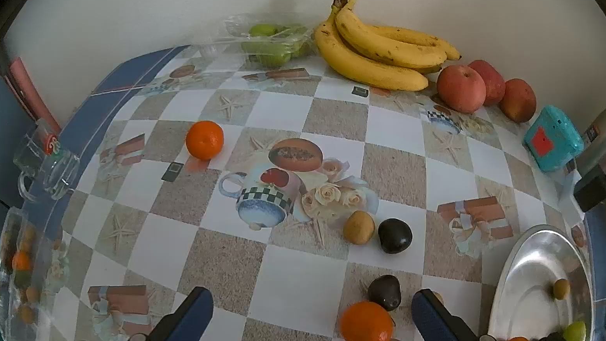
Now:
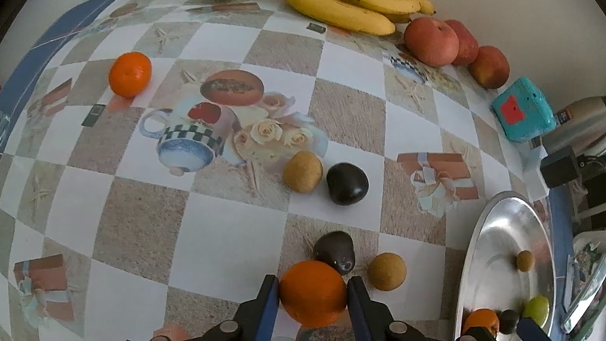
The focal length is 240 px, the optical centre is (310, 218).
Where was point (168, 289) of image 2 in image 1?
[246, 320]
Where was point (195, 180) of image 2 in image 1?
[271, 235]
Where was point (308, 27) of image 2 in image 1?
[353, 91]
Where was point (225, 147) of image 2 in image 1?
[294, 207]
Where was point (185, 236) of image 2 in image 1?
[263, 279]
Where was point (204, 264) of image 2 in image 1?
[279, 301]
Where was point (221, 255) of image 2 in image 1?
[293, 294]
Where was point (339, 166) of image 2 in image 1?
[388, 221]
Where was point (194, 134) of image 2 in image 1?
[268, 195]
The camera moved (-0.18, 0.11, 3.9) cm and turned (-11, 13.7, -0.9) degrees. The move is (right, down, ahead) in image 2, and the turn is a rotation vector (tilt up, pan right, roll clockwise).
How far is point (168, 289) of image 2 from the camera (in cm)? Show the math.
Match in image 1: (246, 320)
Lens distortion: too large to triangulate
Depth ≈ 12.6 cm
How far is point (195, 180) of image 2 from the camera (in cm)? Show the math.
Match in image 1: (271, 235)
Lens distortion: too large to triangulate
Depth ≈ 14.6 cm
